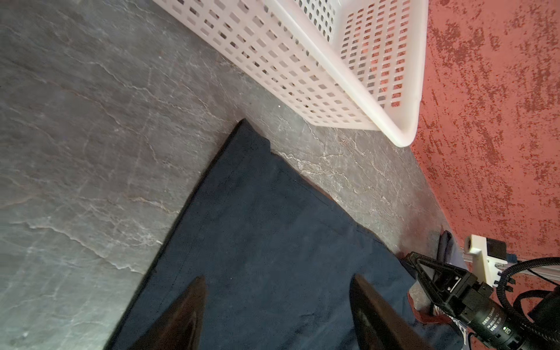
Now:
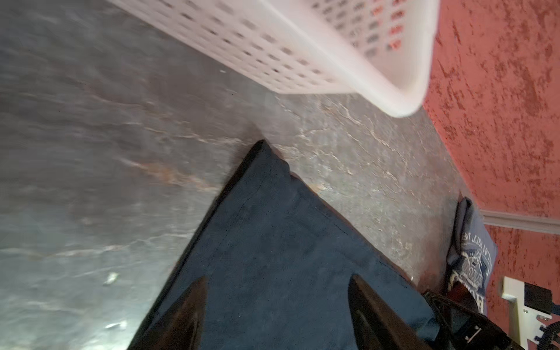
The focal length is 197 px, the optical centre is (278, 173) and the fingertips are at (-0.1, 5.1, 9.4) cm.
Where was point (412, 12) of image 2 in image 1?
[407, 83]
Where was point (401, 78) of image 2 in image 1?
[400, 124]
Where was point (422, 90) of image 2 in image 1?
[413, 134]
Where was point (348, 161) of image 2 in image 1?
[354, 182]
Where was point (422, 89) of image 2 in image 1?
[413, 132]
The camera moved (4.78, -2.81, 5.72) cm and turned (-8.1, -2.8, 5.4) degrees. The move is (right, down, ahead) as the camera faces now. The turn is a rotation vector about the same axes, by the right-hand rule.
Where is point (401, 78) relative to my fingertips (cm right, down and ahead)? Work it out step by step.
In image 1: (400, 124)
Lens distortion: small
With the camera's turn undone = (400, 124) rotated by (8.1, 2.8, -5.4) degrees = (414, 78)
Disparity in x = 414 − 401 = 13 px
Pixels from centre = 414 − 278 = 136 px
Depth = (focal length × move right − pixels from centre × move ahead) / disparity = (197 × 4.78 − 136 × 5.72) / 13 = (941.66 − 777.92) / 13 = 163.74 / 13 = 12.6 cm
Right of the camera ≈ 7.9 cm
Down from the camera ≈ -5.7 cm
Offset = (right, down, depth) − fingertips = (7.9, -5.7, 12.6) − (-0.1, 5.1, 9.4) = (8.0, -10.8, 3.2) cm
Would closing now pinch that exact spot? no
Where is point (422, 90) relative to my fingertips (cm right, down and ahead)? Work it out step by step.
In image 1: (413, 134)
Lens distortion: small
With the camera's turn undone = (413, 134) rotated by (8.1, 2.8, -5.4) degrees = (428, 88)
Disparity in x = 428 − 422 = 6 px, too small to triangulate
Depth ≈ 11.5 cm
Right of the camera ≈ 8.5 cm
Down from the camera ≈ -4.6 cm
Offset = (right, down, depth) − fingertips = (8.5, -4.6, 11.5) − (-0.1, 5.1, 9.4) = (8.6, -9.7, 2.1) cm
Would closing now pinch that exact spot? no
